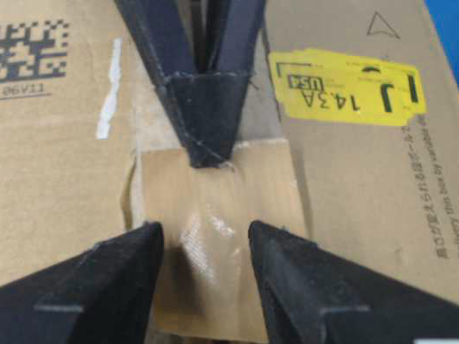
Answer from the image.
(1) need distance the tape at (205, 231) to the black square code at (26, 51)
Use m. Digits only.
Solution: 0.116
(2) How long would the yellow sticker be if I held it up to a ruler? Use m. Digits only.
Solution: 0.057
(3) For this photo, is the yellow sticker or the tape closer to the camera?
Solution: tape
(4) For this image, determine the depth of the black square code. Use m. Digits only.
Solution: 0.223
